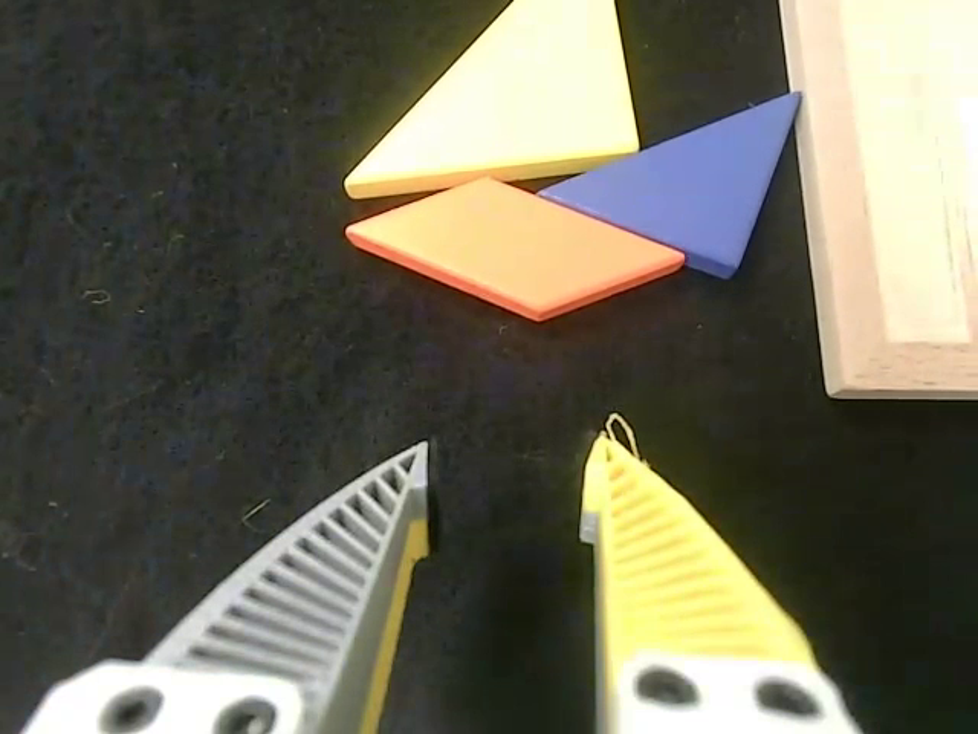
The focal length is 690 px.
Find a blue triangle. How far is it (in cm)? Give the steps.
Location: (696, 184)
Opposite edges: (667, 139), (721, 277)
Span in pixels = sqrt((721 - 667)^2 + (277 - 139)^2) = 148 px
Physical span: about 3.5 cm
Depth = focal length * physical span / span in pixels = 690 * 3.5 / 148 = 16.3 cm
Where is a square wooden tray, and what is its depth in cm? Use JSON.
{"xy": [867, 230], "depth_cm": 15.2}
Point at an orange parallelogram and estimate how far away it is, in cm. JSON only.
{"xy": [512, 250], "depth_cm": 15.3}
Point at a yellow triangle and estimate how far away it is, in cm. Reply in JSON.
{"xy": [520, 100], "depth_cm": 16.4}
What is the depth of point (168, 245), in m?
0.166
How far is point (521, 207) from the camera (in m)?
0.156
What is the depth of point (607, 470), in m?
0.121
